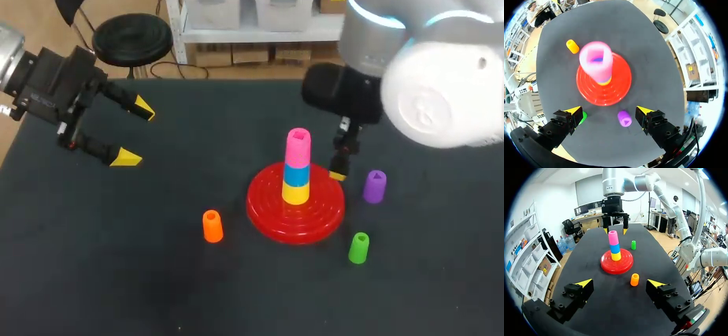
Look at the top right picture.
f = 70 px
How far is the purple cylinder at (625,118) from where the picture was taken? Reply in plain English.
About 17.5 cm from the camera.

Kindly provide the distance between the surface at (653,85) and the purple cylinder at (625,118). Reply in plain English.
About 15.2 cm.

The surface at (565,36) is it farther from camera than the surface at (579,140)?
Yes.

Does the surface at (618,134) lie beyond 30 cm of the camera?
No.

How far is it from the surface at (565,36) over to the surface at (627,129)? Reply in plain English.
That's roughly 46.7 cm.

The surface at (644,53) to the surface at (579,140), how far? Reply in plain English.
They're about 42.7 cm apart.

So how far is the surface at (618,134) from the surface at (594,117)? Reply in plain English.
Somewhere around 10.9 cm.

